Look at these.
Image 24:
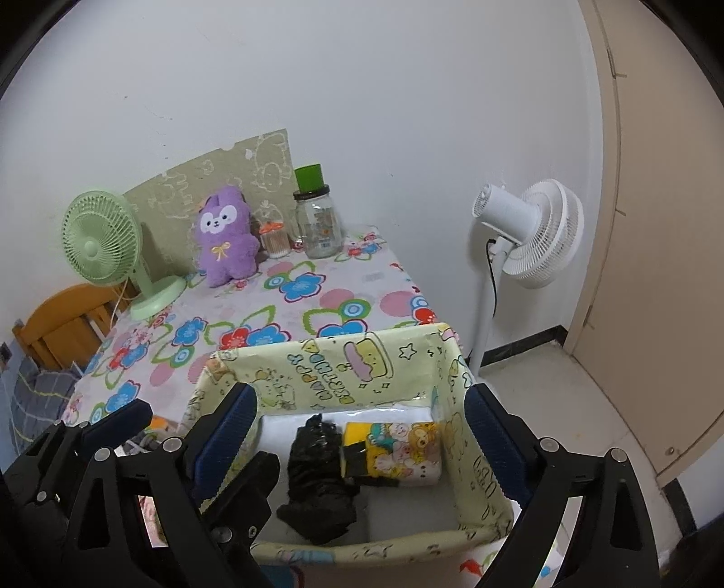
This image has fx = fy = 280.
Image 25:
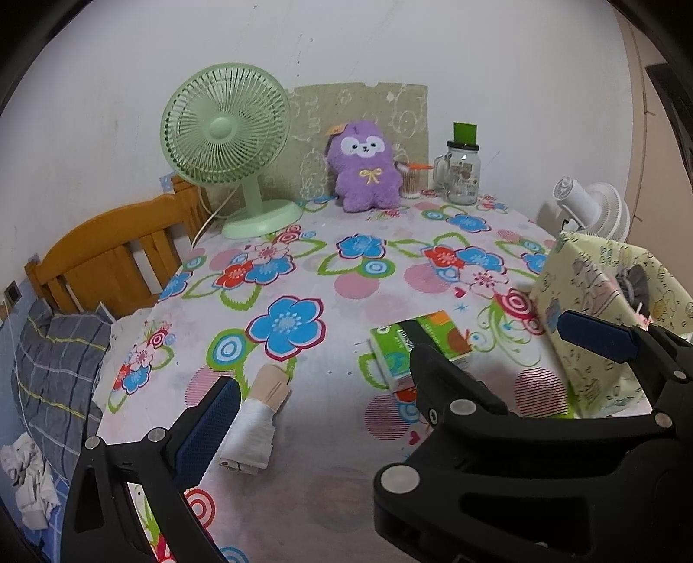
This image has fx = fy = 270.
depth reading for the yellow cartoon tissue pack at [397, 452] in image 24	0.187 meters.
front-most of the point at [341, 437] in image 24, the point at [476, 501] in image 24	The point at [476, 501] in image 24.
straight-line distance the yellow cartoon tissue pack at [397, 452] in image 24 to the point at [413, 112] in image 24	0.686 meters.
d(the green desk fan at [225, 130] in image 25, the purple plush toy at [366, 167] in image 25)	0.278 meters.
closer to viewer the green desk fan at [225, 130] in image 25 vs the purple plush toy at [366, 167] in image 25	The green desk fan.
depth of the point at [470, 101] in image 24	0.528 meters.
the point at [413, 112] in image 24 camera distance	0.539 meters.
